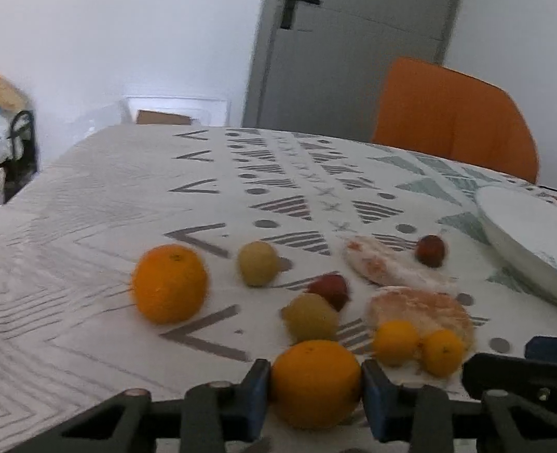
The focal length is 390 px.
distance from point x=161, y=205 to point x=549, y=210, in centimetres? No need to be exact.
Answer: 42 centimetres
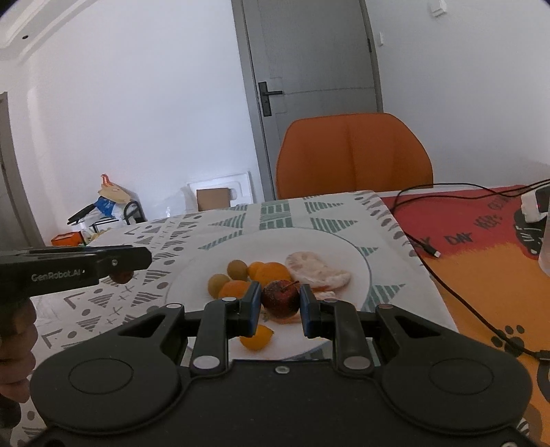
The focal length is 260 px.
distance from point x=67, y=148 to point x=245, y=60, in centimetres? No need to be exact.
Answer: 173 centimetres
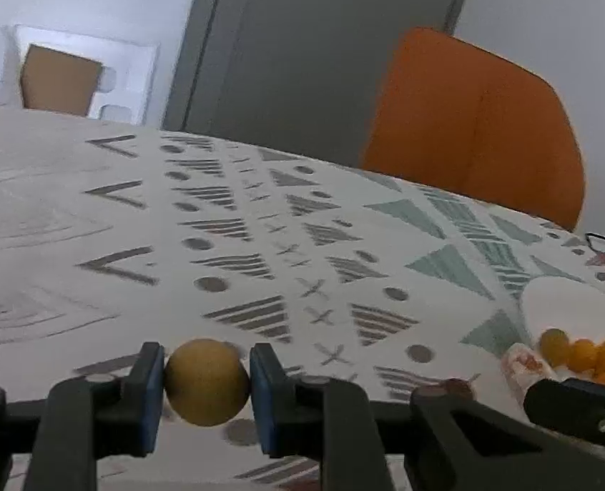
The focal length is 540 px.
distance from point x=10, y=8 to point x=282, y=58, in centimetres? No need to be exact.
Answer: 89 centimetres
